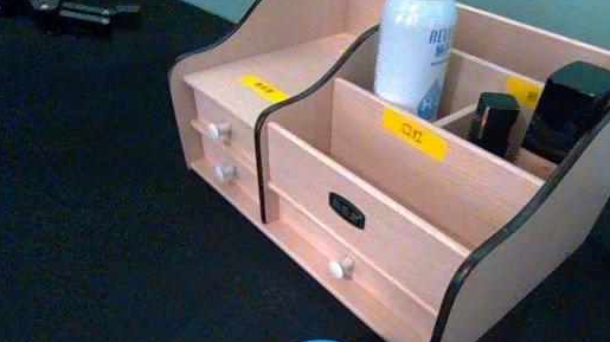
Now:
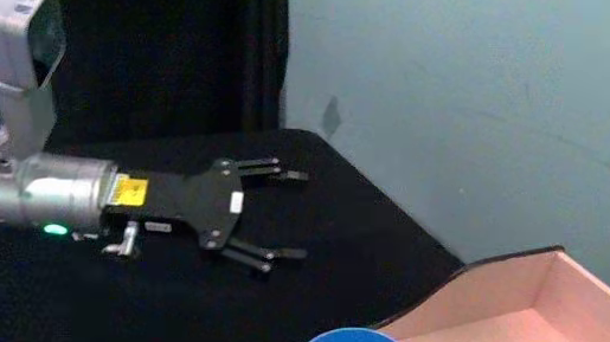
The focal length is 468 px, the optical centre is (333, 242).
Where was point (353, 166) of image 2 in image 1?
[186, 1]
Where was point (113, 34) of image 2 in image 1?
out of view
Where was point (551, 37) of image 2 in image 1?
out of view
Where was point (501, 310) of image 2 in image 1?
[320, 33]
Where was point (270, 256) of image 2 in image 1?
[106, 12]
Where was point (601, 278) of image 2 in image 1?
hidden
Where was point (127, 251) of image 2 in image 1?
out of view
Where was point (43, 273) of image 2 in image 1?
out of view
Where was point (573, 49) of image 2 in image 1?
out of view
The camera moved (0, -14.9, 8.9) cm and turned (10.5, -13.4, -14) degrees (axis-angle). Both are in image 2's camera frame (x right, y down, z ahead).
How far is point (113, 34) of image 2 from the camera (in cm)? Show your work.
Same point in image 1: out of view, so can't triangulate
Depth: about 79.7 cm
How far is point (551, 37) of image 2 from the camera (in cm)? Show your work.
Same point in image 1: out of view, so can't triangulate
Depth: about 39.7 cm
